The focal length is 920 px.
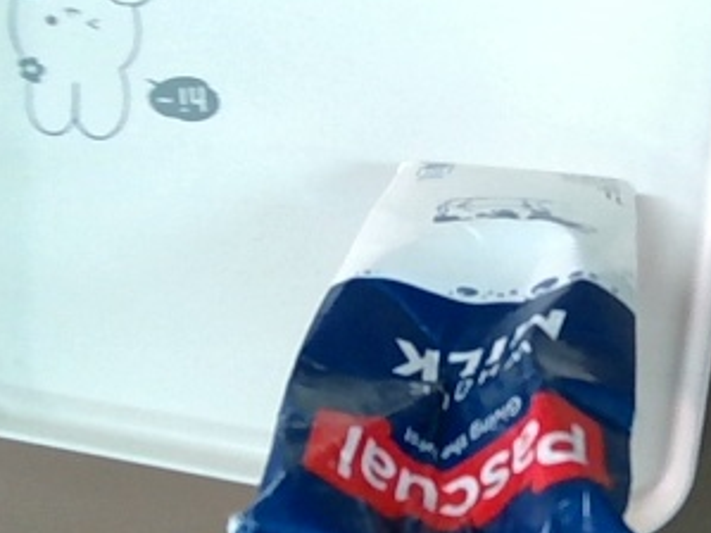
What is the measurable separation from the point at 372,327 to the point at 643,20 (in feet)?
0.546

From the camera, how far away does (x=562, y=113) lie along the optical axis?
12.03 inches

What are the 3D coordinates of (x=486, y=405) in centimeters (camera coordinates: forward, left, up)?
(16.1, -2.3, -2.5)

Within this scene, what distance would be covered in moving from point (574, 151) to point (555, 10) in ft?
0.155

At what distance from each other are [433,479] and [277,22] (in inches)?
8.79

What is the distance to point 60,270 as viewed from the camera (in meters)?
0.385

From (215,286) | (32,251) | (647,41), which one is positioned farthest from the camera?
(32,251)

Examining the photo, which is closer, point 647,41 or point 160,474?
point 647,41

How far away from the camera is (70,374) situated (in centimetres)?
39.3

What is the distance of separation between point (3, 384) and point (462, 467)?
11.70 inches

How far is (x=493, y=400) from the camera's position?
0.161 m

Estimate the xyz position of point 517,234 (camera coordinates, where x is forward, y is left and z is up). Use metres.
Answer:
(0.215, -0.039, 0.008)

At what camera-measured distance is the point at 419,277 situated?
202 mm

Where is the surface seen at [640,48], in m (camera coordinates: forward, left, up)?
(0.293, -0.094, 0.072)

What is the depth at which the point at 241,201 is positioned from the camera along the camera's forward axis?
35.3 centimetres

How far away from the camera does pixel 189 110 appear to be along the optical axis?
354mm

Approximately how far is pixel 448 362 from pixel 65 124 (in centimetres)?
24.4

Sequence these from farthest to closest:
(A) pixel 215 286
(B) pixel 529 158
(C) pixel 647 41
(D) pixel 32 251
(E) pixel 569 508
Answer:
1. (D) pixel 32 251
2. (A) pixel 215 286
3. (B) pixel 529 158
4. (C) pixel 647 41
5. (E) pixel 569 508

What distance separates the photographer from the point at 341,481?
147 mm

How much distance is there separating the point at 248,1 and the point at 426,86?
72 millimetres

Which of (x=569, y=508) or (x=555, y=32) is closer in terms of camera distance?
(x=569, y=508)

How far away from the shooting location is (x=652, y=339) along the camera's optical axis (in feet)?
1.004

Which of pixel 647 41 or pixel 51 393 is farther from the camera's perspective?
pixel 51 393
